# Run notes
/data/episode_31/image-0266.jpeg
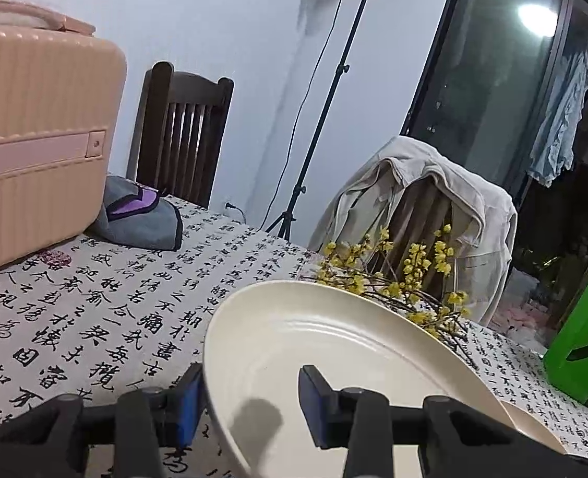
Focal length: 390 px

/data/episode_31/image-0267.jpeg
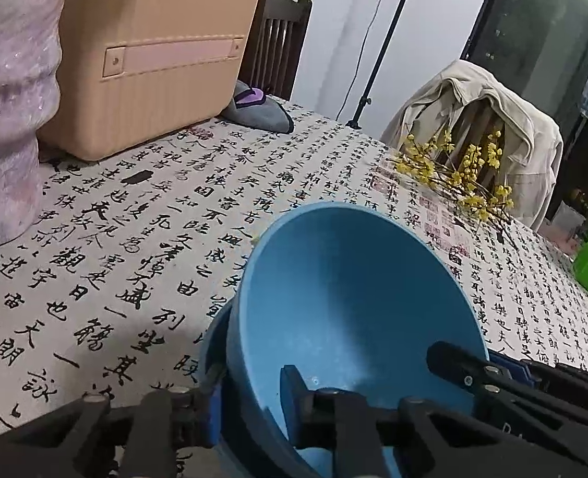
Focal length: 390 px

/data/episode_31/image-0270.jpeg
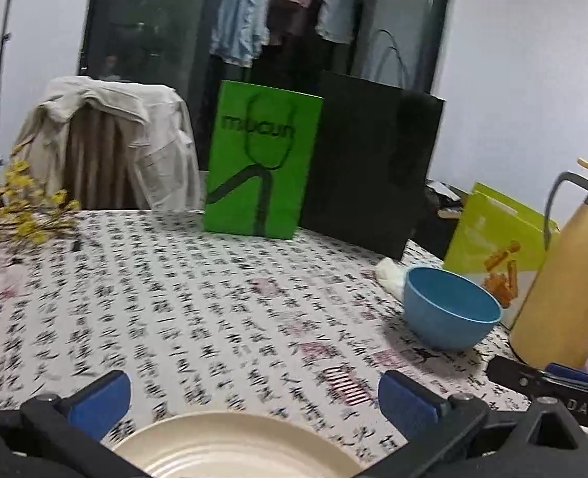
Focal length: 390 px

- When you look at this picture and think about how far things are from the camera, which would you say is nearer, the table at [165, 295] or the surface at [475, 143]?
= table at [165, 295]
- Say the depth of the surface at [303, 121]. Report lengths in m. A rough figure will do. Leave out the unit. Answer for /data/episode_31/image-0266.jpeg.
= 1.71
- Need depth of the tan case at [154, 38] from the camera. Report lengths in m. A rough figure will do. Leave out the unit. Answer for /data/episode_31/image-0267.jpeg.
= 0.36
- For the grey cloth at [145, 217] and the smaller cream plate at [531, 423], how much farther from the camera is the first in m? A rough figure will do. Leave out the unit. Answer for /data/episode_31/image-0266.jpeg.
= 0.15
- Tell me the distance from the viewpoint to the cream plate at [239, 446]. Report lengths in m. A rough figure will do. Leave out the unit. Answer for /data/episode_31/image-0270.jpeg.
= 0.26
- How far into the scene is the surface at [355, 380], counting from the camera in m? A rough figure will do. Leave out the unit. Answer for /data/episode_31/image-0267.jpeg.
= 0.22
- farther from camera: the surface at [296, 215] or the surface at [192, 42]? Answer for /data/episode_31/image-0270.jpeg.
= surface at [192, 42]
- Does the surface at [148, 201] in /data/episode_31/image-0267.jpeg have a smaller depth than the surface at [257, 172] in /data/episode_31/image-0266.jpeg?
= Yes
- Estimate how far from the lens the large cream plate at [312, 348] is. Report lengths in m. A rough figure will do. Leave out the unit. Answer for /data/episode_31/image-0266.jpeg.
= 0.22
